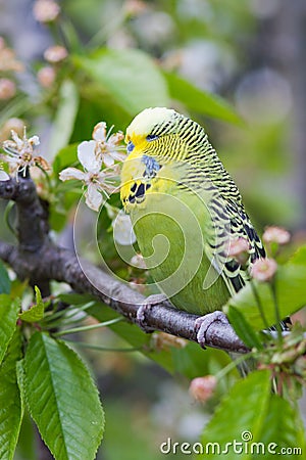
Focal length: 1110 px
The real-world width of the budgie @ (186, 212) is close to 2.1 in.
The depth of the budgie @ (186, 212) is 20.8 in.
